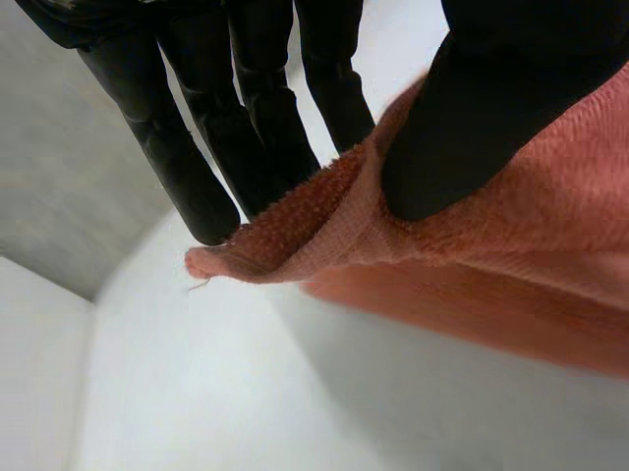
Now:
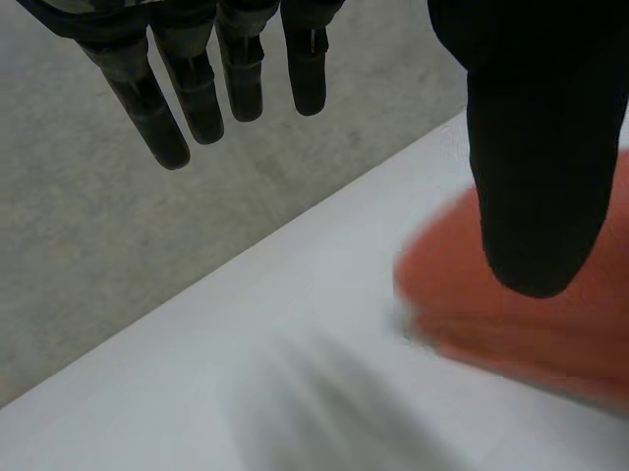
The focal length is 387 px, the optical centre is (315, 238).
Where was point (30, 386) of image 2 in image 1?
[131, 246]
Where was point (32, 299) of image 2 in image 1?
[103, 166]
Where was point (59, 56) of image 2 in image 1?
out of view
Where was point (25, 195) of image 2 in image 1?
[54, 55]
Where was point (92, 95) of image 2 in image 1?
out of view
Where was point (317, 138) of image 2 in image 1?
out of view
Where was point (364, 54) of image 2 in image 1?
out of view
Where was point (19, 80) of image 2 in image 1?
out of view
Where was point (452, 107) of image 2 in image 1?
out of view
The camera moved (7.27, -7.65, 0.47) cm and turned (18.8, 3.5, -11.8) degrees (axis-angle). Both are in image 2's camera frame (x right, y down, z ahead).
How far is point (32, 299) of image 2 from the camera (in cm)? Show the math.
In image 1: (103, 166)
Lens distortion: small
Without the rotation = (103, 166) rotated by (-18.8, -3.5, 11.8) degrees = (84, 248)
Disparity in x = 84 − 32 = 52 px
Pixels from centre = 84 − 315 = -231 px
Depth = (focal length × move right − pixels from centre × move ahead) / disparity = (387 × 7.27 − (-231) × 0.47) / 52 = (2813.49 − (-108.57)) / 52 = 2922.06 / 52 = 56.2 cm
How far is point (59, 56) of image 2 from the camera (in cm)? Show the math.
In image 1: out of view, so can't triangulate
Depth ≈ 52.7 cm
